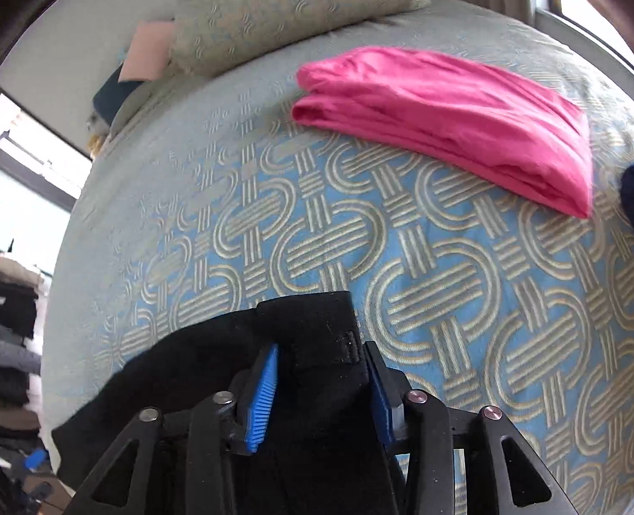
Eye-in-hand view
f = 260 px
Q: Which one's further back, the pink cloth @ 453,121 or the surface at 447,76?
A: surface at 447,76
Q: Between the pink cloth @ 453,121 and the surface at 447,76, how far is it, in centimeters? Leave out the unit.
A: 7.8
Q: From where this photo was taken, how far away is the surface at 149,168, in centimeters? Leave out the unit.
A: 35.9
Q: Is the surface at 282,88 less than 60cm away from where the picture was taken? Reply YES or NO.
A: YES
